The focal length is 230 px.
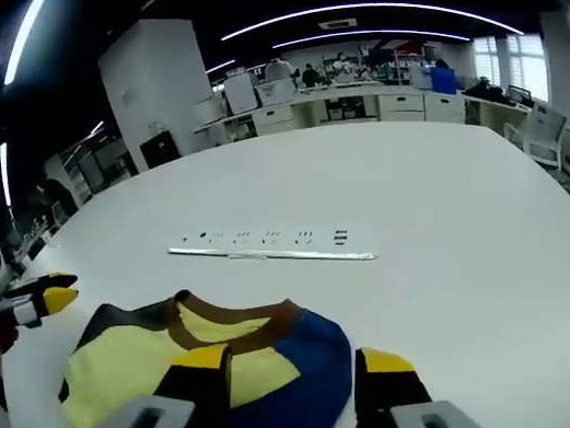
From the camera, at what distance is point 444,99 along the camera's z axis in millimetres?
1431

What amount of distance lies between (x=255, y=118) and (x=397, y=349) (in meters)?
2.18

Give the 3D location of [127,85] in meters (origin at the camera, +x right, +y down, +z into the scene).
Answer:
(-1.924, -1.663, 2.036)

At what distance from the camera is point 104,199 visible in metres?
0.98

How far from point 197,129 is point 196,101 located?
1.990 ft

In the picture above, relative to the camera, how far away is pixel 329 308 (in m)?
0.18

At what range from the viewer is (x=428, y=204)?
0.27 meters

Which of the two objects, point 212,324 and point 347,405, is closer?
point 347,405

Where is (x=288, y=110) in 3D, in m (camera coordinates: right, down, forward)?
(0.027, -0.936, 1.920)

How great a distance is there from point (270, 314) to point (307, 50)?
6.40 meters

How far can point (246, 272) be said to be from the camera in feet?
0.82

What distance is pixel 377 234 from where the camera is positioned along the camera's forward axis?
0.810 feet

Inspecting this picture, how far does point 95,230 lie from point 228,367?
79.1 centimetres

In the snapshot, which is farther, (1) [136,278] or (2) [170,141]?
(2) [170,141]

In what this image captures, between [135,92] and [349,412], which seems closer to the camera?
[349,412]

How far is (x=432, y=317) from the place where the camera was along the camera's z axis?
14.5cm

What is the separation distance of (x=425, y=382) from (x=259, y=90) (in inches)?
88.58

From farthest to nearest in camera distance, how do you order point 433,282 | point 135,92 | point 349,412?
point 135,92 → point 433,282 → point 349,412

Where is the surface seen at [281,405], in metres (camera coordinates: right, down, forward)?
(-0.003, 0.117, 0.106)

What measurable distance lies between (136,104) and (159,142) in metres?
0.70

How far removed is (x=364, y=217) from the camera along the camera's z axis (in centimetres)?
28.1

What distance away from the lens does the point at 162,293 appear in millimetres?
251

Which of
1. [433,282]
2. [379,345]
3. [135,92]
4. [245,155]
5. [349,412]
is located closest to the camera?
[349,412]
